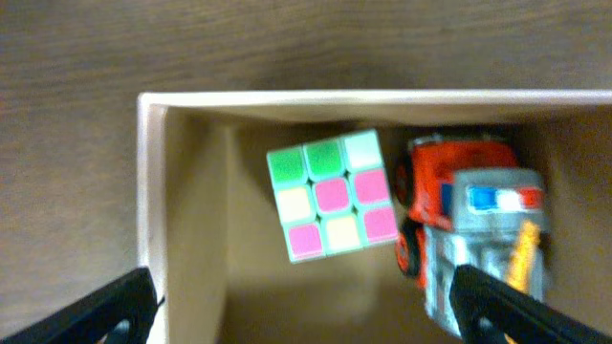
Please give the three-axis offset from the jaws to the pastel puzzle cube seen at (328, 177). Give it in inches. Answer in a sentence.
Answer:
Relative to the gripper's fingertips, the pastel puzzle cube seen at (328, 177) is positioned 0.4 inches right, 0.0 inches up and 2.8 inches forward.
